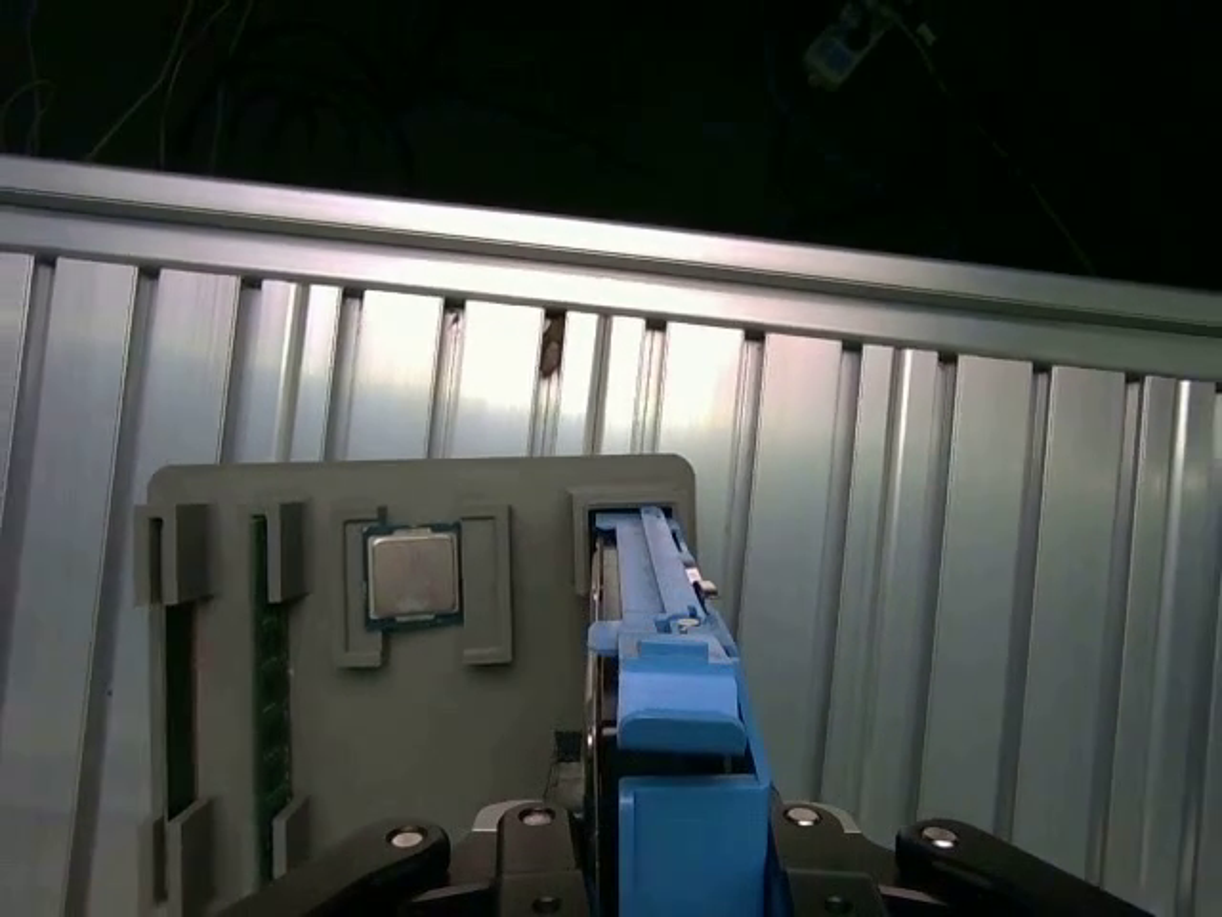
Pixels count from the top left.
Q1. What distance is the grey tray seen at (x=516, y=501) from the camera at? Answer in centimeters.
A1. around 28.6cm

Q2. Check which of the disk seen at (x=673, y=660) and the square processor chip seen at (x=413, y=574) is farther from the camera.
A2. the square processor chip

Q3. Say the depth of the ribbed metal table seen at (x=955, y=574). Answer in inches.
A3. around 12.0in

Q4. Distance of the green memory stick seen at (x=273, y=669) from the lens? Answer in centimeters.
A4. around 27.4cm

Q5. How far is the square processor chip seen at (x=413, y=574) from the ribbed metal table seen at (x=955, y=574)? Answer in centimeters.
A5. around 21.5cm

